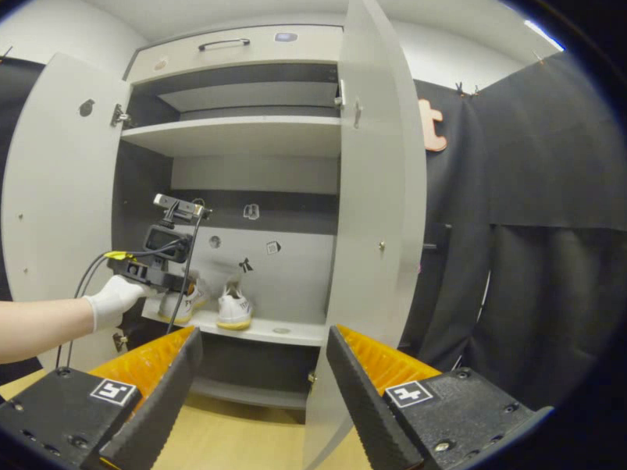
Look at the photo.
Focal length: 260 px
depth at point x=311, y=223 (centimetres): 67.9
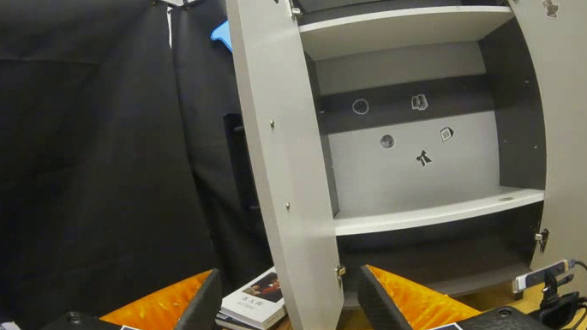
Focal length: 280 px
depth at point x=254, y=237 (centimetres): 105.4
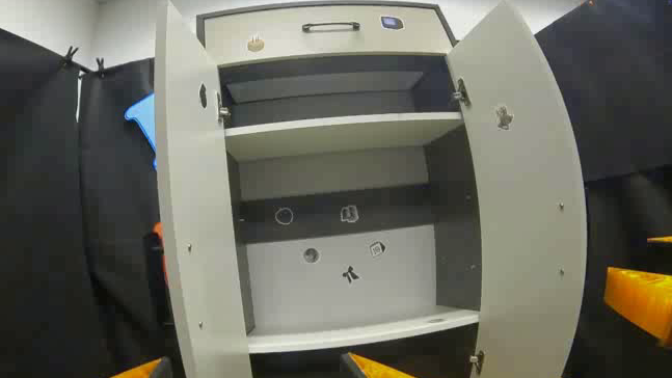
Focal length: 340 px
depth at point x=75, y=199 (centimetres): 80.4
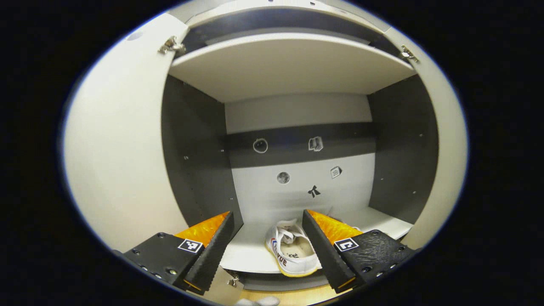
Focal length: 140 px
depth at point x=230, y=195 (centimetres): 35.5
